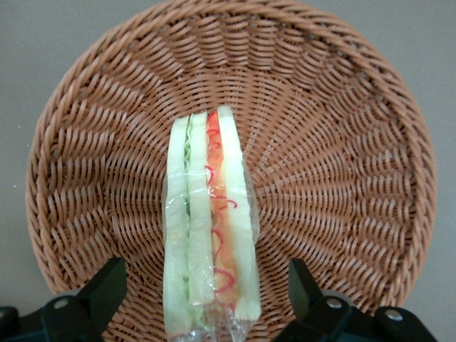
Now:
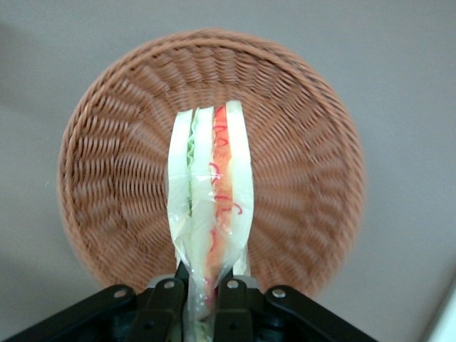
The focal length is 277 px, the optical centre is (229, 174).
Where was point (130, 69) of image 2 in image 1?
[136, 39]
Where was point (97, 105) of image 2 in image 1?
[87, 86]
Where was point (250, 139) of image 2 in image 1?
[285, 142]
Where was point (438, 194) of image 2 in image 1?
out of view
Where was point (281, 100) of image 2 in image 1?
[325, 94]
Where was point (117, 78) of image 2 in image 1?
[116, 49]
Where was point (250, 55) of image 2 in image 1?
[298, 32]
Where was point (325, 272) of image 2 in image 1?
hidden
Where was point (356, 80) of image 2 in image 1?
[412, 76]
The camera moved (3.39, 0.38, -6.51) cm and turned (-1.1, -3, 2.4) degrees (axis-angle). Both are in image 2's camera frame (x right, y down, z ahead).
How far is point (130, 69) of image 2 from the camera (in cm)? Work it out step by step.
In image 1: (136, 39)
Lens distortion: small
Without the rotation = (136, 39) rotated by (1.1, 3, -2.4) degrees = (145, 38)
Shift in y = 38 - 69 = -31 px
Pixels from centre = 38 - 174 = -136 px
Depth = (focal length * move down - pixels from centre * move ahead) / shift = (277 * 0.38 - (-136) * (-6.51)) / (-31) = (105.26 - 885.36) / (-31) = -780.1 / (-31) = 25.2 cm
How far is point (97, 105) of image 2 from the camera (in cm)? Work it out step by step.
In image 1: (87, 86)
Lens distortion: small
Without the rotation = (87, 86) rotated by (1.1, 3, -2.4) degrees = (101, 88)
Shift in y = 88 - 105 = -17 px
Pixels from centre = 88 - 174 = -86 px
Depth = (focal length * move down - pixels from centre * move ahead) / shift = (277 * 0.38 - (-86) * (-6.51)) / (-17) = (105.26 - 559.86) / (-17) = -454.6 / (-17) = 26.7 cm
